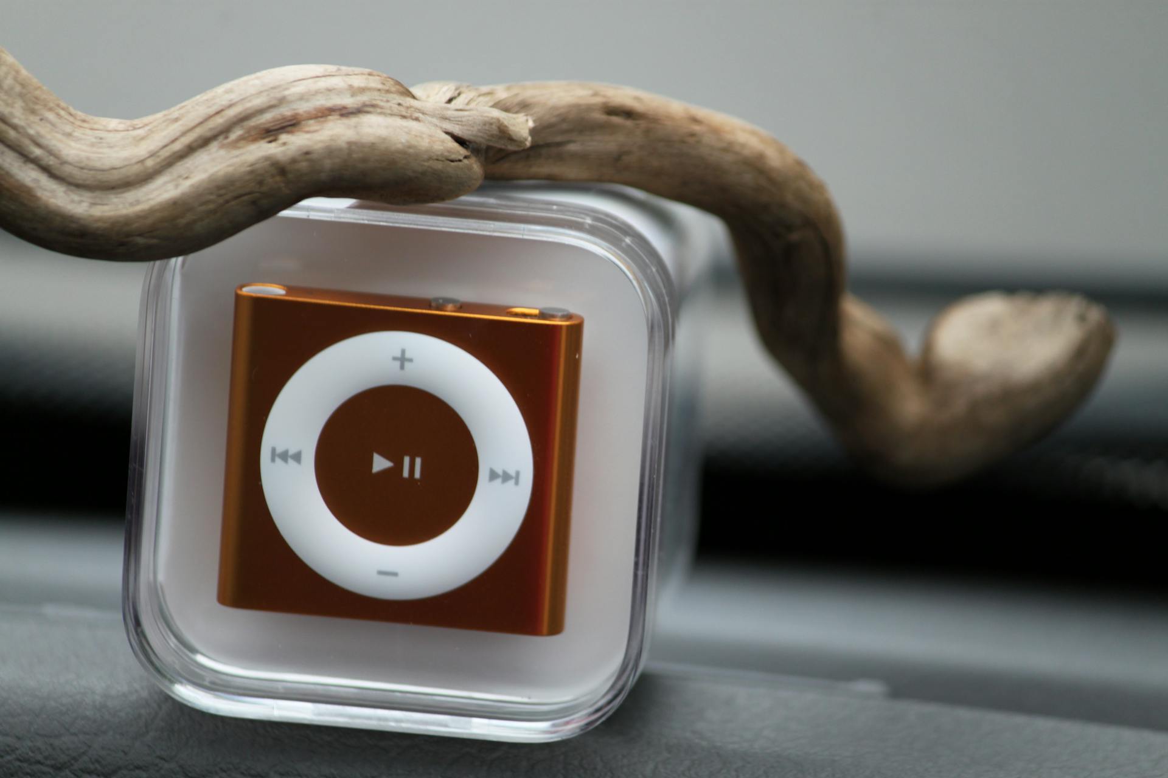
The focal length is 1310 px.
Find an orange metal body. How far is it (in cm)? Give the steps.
Location: (464, 327)
Endpoints: (229, 414), (569, 498)
Span in pixels = sqrt((569 - 229)^2 + (498 - 414)^2) = 350 px
Actual span ≈ 3.1 cm
Distance from the camera = focal length * actual span / span in pixels = 1310 * 3.1 / 350 = 11.6 cm
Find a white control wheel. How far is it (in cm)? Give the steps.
Location: (350, 546)
Endpoints: (280, 389), (510, 541)
Span in pixels = sqrt((510 - 280)^2 + (541 - 389)^2) = 276 px
Actual span ≈ 2.4 cm
Distance from the camera = focal length * actual span / span in pixels = 1310 * 2.4 / 276 = 11.4 cm
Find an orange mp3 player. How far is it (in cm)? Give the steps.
Location: (401, 459)
Endpoints: (229, 409), (569, 511)
Span in pixels = sqrt((569 - 229)^2 + (511 - 409)^2) = 355 px
Actual span ≈ 3.2 cm
Distance from the camera = focal length * actual span / span in pixels = 1310 * 3.2 / 355 = 11.8 cm
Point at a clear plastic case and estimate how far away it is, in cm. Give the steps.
Location: (605, 464)
Endpoints: (147, 665), (717, 245)
Span in pixels = sqrt((717 - 147)^2 + (665 - 245)^2) = 708 px
Actual span ≈ 6.5 cm
Distance from the camera = focal length * actual span / span in pixels = 1310 * 6.5 / 708 = 12.0 cm
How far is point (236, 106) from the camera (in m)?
0.107
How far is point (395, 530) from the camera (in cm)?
11.8
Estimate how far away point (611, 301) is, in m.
0.120
